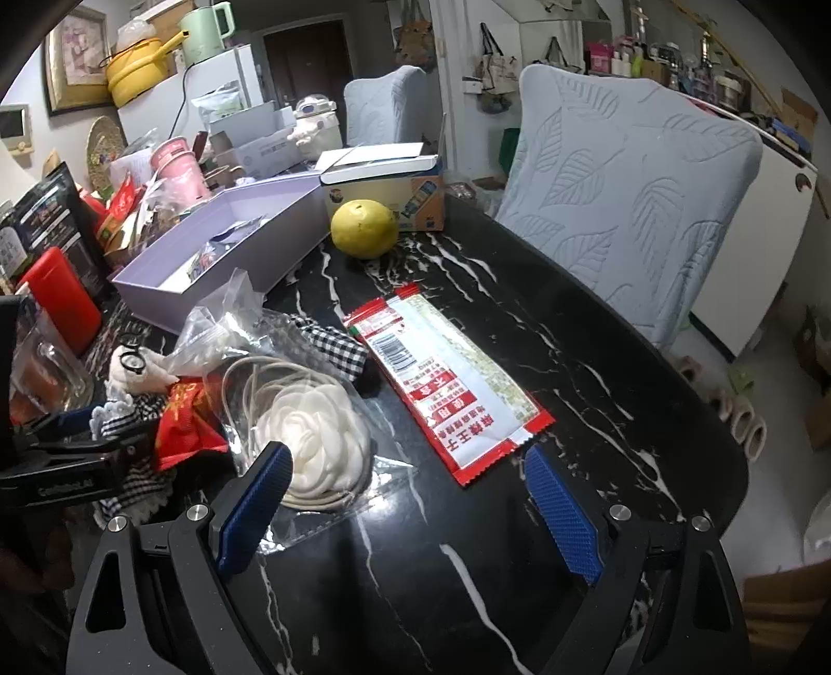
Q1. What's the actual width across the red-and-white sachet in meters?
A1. 0.052

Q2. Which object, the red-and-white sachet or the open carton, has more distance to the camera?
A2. open carton

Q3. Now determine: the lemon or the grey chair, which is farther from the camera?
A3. grey chair

